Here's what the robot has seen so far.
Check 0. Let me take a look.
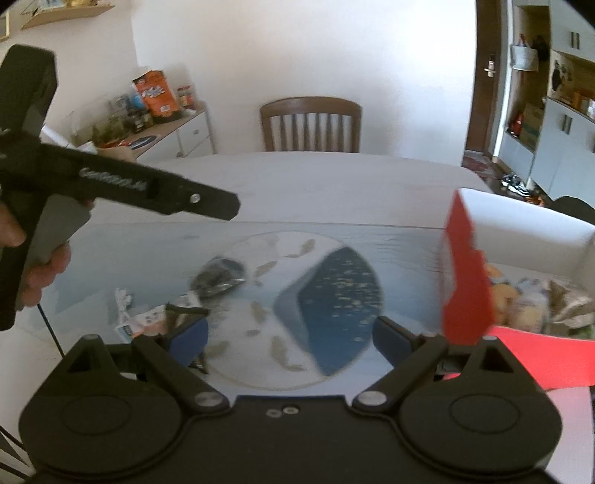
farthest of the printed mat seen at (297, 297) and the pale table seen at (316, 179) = The pale table
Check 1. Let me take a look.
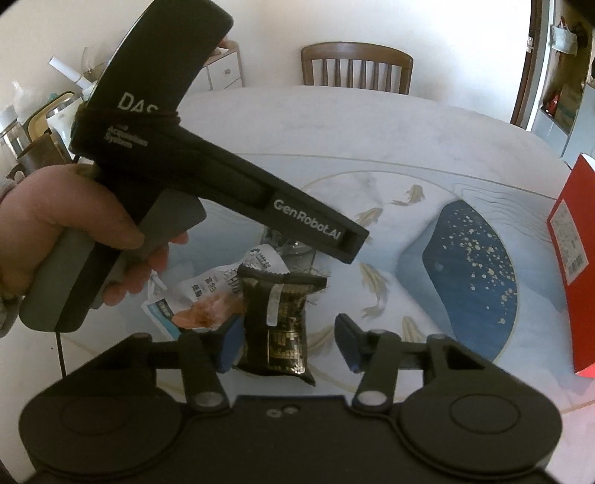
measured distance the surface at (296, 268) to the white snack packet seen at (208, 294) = 7.4 cm
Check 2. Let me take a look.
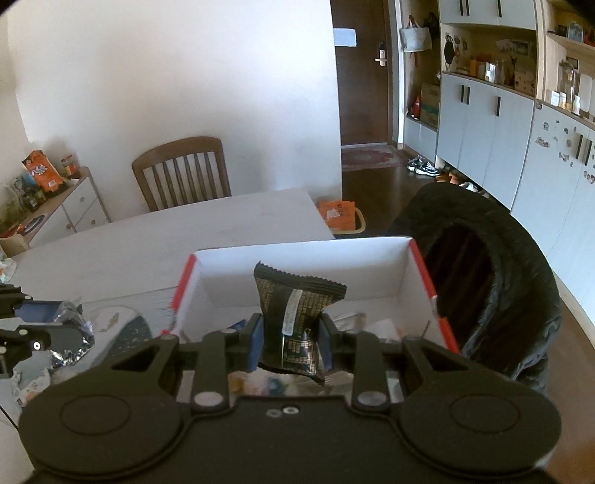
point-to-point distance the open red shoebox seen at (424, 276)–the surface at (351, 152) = 280.9 cm
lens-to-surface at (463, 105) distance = 162.4 cm
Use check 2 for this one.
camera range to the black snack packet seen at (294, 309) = 13.6 cm
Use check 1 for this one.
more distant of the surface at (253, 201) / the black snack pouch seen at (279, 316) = The black snack pouch seen at (279, 316)
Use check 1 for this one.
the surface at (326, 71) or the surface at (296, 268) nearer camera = The surface at (296, 268)
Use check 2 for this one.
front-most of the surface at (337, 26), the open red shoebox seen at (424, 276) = The open red shoebox seen at (424, 276)
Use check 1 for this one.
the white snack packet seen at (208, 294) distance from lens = 19.9 cm
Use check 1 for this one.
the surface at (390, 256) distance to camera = 22.9 cm
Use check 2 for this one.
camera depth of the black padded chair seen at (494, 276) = 38.5 cm
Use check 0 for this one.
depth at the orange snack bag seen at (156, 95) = 96.1 cm
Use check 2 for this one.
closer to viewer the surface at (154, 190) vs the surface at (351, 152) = The surface at (154, 190)
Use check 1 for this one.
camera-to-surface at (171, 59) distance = 7.7 cm
